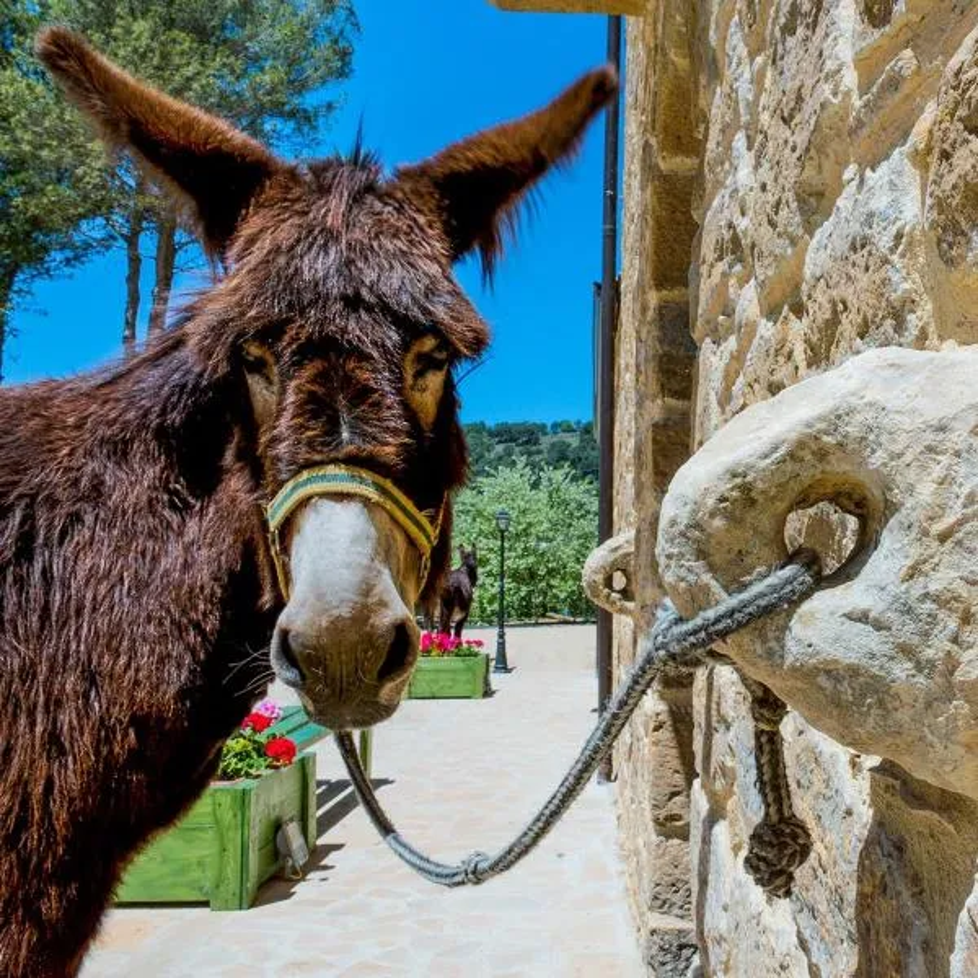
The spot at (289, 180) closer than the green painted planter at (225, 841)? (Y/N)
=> Y.
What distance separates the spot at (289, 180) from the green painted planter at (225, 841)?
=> 2.69 meters.
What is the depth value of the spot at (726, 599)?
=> 1.39 meters.
